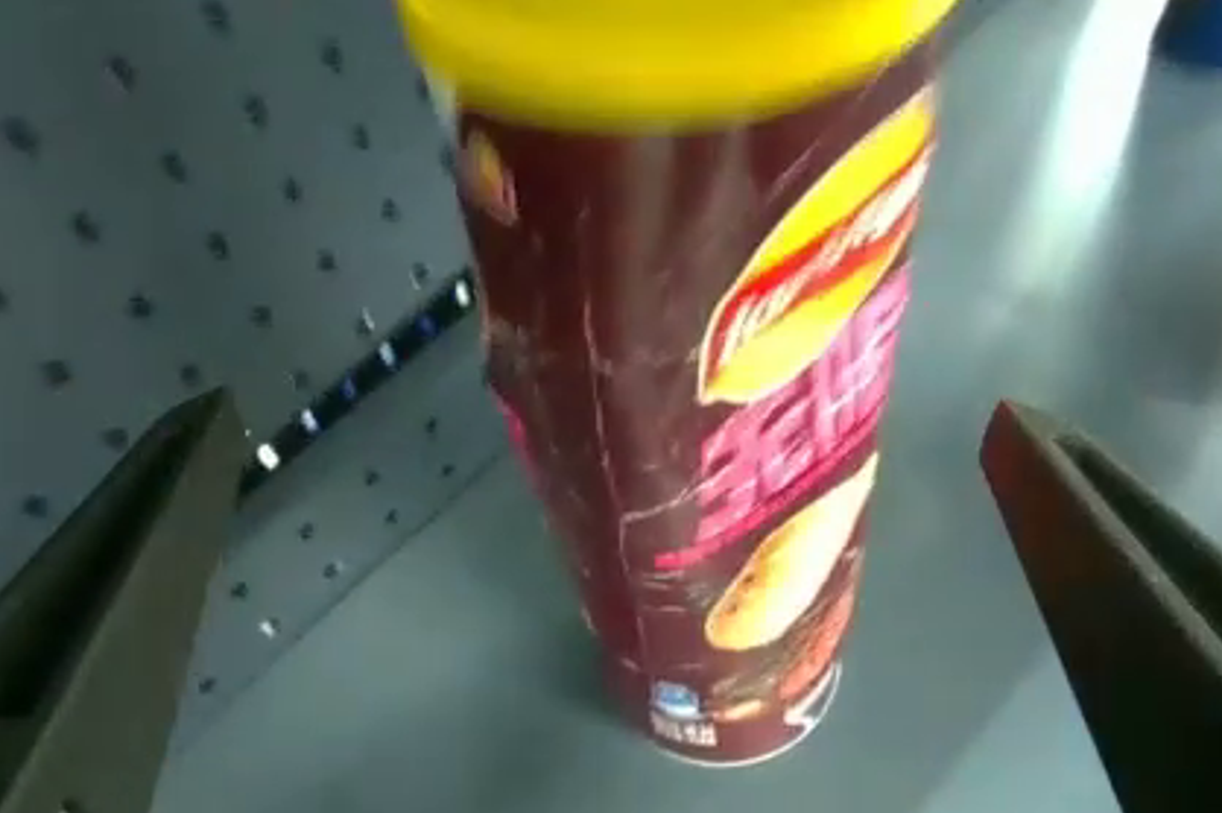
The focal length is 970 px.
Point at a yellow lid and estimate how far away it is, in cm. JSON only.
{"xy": [591, 27], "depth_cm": 11.5}
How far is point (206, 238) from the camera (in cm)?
24.1
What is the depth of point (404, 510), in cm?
32.2
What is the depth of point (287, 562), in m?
0.295
